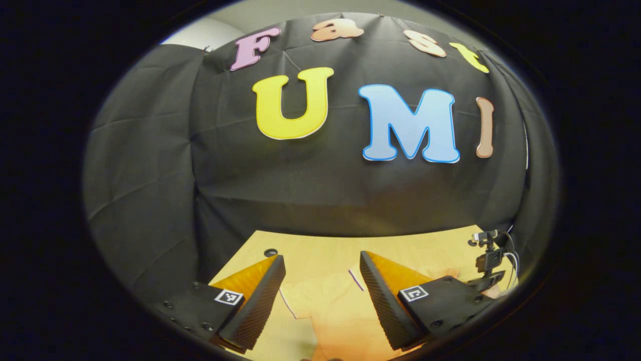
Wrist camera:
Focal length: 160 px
Is pixel <315, 162> nearer the camera than pixel <262, 232> is? Answer yes or no.
Yes.
Please tell me the depth of pixel <278, 147> as seen from the camera. A rough figure will do.
Judging by eye, pixel <278, 147> is 628 millimetres from the camera.
Pixel <402, 198> from pixel <315, 162>, distance? A rough figure will do.
Between pixel <402, 198> and pixel <315, 162>, the distance is 387 millimetres.
How far from pixel <252, 205> is pixel <262, 232>? A rough figure will do.
The distance from pixel <262, 232> to pixel <252, 205> is 159 millimetres.
How far off is pixel <252, 205> from whoever took this picture? A rough figure will do.
Pixel <252, 205> appears at a camera distance of 702 millimetres.
Tell me how far it is between pixel <255, 188> and pixel <376, 110>. A rough figure will do.
Measured point to point, pixel <255, 188> and pixel <376, 110> are 629 millimetres apart.
Pixel <376, 110> vs pixel <255, 188>: is the first one farther from the camera? Answer yes or no.
No.
Work out how far pixel <402, 198> is from the camera's viewpoint. A rough figure will do.
Pixel <402, 198> appears at a camera distance of 577 millimetres.
